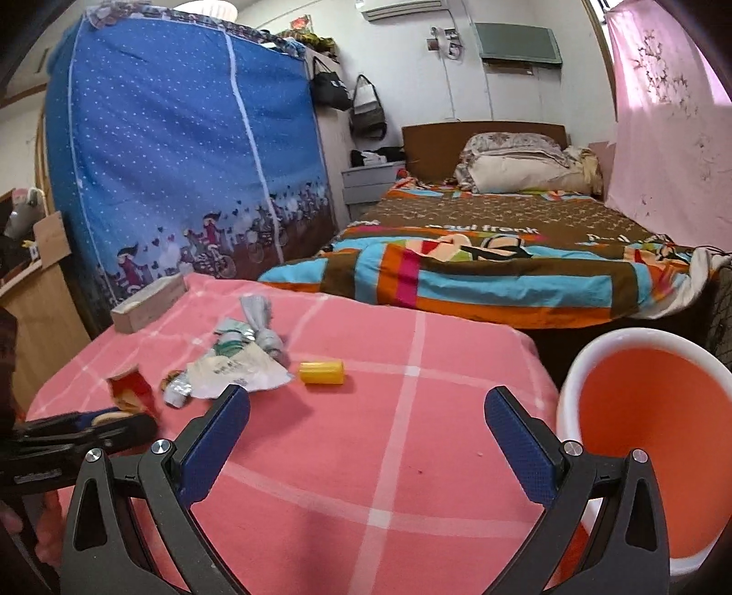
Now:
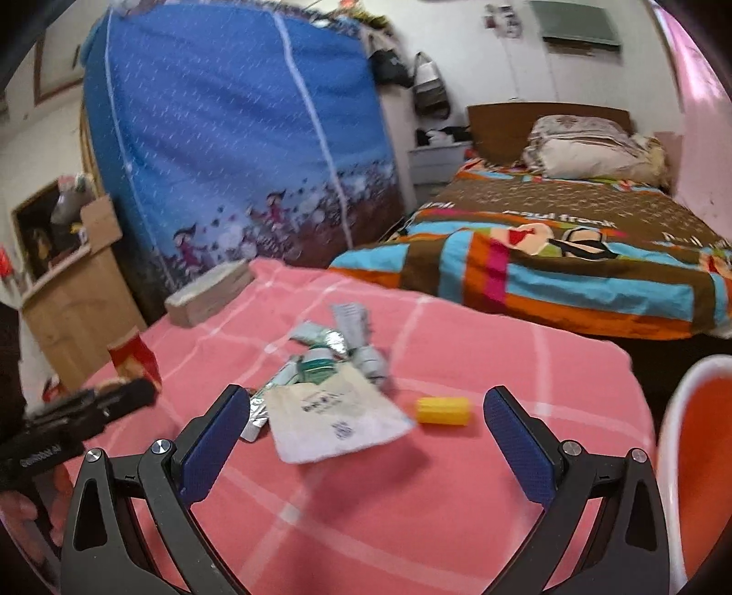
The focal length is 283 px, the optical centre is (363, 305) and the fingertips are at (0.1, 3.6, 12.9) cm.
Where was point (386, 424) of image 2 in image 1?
[273, 378]
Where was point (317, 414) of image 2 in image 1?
[223, 374]
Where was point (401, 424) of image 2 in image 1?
[285, 377]
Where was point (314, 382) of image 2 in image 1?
[225, 355]
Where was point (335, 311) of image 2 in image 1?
[243, 303]
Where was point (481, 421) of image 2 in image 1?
[357, 381]
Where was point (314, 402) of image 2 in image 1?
[222, 366]
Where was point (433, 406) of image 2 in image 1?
[312, 368]
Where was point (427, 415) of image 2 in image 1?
[308, 375]
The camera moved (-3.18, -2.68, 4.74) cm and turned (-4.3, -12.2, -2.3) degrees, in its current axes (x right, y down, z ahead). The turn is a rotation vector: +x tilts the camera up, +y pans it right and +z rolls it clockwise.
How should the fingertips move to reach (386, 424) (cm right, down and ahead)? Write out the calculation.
Match in image 1: (273, 378)
Lens distortion: small
Without the rotation = (273, 378) rotated by (4.3, 12.2, 2.3) degrees = (335, 351)
Shift in y = 351 − 424 = -73 px
Pixels from centre = 351 − 305 = 46 px
Depth = (focal length × move down − pixels from centre × move ahead) / shift = (283 × (-2.68) − 46 × 4.74) / (-73) = (-758.44 − 218.04) / (-73) = -976.48 / (-73) = 13.4 cm
Right of the camera ≈ 1.2 cm
Down from the camera ≈ 6.0 cm
Offset = (right, down, depth) − fingertips = (1.2, 6.0, 13.4) − (0.1, 3.6, 12.9) = (1.1, 2.4, 0.5) cm
If I closed now, would that point be between the fingertips? no
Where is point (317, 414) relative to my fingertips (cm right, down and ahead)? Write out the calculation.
Match in image 1: (223, 374)
Lens distortion: noticeable, but triangulation still works here
Without the rotation = (223, 374) rotated by (4.3, 12.2, 2.3) degrees = (291, 343)
Shift in y = 343 − 414 = -71 px
Pixels from centre = 343 − 305 = 38 px
Depth = (focal length × move down − pixels from centre × move ahead) / shift = (283 × (-2.68) − 38 × 4.74) / (-71) = (-758.44 − 180.12) / (-71) = -938.56 / (-71) = 13.2 cm
Right of the camera ≈ -2.3 cm
Down from the camera ≈ 5.4 cm
Offset = (right, down, depth) − fingertips = (-2.3, 5.4, 13.2) − (0.1, 3.6, 12.9) = (-2.4, 1.8, 0.3) cm
If I closed now, would that point be between the fingertips? maybe
